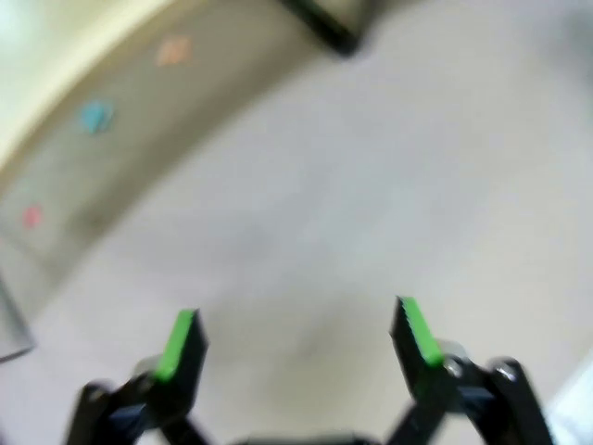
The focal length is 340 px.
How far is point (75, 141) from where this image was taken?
265mm

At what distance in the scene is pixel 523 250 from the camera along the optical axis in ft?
0.843

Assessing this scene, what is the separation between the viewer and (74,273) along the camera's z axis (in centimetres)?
25.9

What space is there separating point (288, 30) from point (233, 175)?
142 mm

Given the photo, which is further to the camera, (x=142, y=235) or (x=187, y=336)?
(x=142, y=235)

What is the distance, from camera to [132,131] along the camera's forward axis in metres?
0.264

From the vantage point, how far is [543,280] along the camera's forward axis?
0.840 feet

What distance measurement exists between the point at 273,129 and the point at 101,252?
18.2 cm

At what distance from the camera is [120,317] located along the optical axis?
25.7 cm

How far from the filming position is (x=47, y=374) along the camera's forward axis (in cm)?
25.3

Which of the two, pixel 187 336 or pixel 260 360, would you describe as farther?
pixel 260 360

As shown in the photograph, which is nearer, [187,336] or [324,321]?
[187,336]

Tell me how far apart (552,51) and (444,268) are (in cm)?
28.5

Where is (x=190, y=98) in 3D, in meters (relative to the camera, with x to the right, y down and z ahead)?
(-0.091, -0.110, 0.265)

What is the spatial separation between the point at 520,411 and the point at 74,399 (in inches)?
14.08

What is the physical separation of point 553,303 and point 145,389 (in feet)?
1.122

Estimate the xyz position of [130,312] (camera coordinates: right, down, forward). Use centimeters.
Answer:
(-14.2, 7.3, 25.7)

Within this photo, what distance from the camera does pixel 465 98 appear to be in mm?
261

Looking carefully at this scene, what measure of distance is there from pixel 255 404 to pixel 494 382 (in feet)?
0.720

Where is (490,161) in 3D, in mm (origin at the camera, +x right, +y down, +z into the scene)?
(171, -58, 259)

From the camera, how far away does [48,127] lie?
0.266 meters
